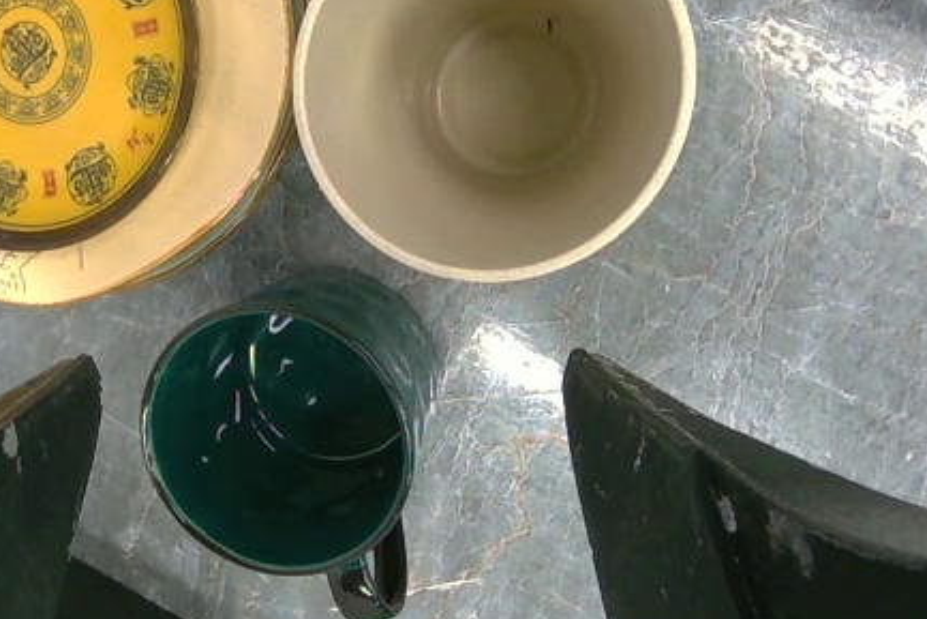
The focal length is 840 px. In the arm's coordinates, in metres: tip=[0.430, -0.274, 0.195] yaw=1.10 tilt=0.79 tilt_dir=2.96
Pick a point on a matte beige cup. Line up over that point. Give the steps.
Matte beige cup: at (495, 52)
Where the gripper would land: (468, 257)
Error right in the image: about 0.010 m
Error up in the image: about 0.075 m
Image right, in the arm's axes = (cos(yaw), sin(yaw)) = (cos(1.10), sin(1.10)) = (0.454, 0.891)
Image up, in the arm's axes = (-sin(yaw), cos(yaw)) = (-0.891, 0.454)
Move = error right * image right + error up * image up = 0.010 * (0.454, 0.891) + 0.075 * (-0.891, 0.454) = (-0.062, 0.043) m
New position = tip + move = (0.430, -0.274) + (-0.062, 0.043) = (0.368, -0.231) m
Length of the move = sqrt((-0.062)^2 + 0.043^2) = 0.075 m
Already lined up (within 0.02 m)? 0.075 >= 0.02, so no
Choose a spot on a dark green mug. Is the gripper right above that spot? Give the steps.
Dark green mug: at (287, 401)
Where the gripper would land: (468, 257)
Error right in the image: about -0.071 m
Error up in the image: about -0.061 m
Image right, in the arm's axes = (cos(yaw), sin(yaw)) = (cos(1.10), sin(1.10)) = (0.454, 0.891)
Image up, in the arm's axes = (-sin(yaw), cos(yaw)) = (-0.891, 0.454)
Move = error right * image right + error up * image up = -0.071 * (0.454, 0.891) + (-0.061) * (-0.891, 0.454) = (0.022, -0.091) m
New position = tip + move = (0.430, -0.274) + (0.022, -0.091) = (0.452, -0.365) m
Length of the move = sqrt(0.022^2 + (-0.091)^2) = 0.094 m
Lined up (within 0.02 m)? 0.094 >= 0.02, so no
